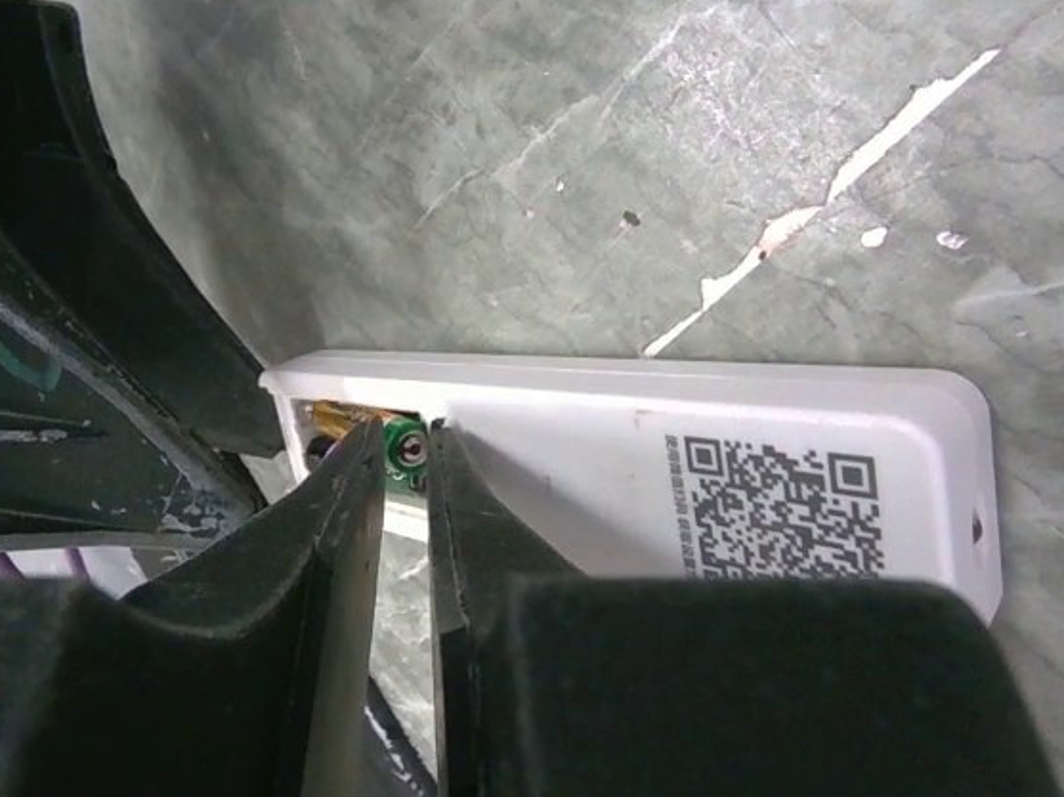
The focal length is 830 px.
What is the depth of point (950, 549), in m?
0.095
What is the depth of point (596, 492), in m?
0.130
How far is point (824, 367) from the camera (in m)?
0.117
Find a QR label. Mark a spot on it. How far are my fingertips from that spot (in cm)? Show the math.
Where the fingertips would meet: pixel (403, 442), depth ≈ 14.9 cm
QR label: pixel (776, 509), depth ≈ 10.8 cm
Forward = object depth − fingertip depth = 10.8 − 14.9 = -4.1 cm
Right of the fingertips ≈ 5.0 cm
Down from the fingertips ≈ 0.4 cm
Straight-line distance = √(forward² + right² + down²) = √((-4.1)² + 5.0² + 0.4²) = 6.5 cm
